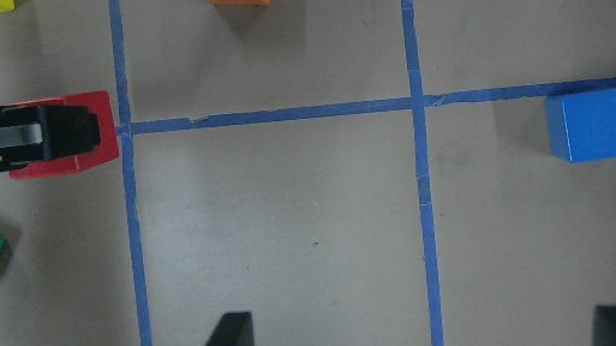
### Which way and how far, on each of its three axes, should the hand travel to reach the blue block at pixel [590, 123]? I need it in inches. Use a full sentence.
Expressed in the hand's own frame, the displacement to the blue block at pixel [590, 123] is 5.5 inches right, 1.1 inches up and 9.8 inches forward.

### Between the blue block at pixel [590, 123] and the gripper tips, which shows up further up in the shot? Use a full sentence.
The blue block at pixel [590, 123] is further up in the shot.

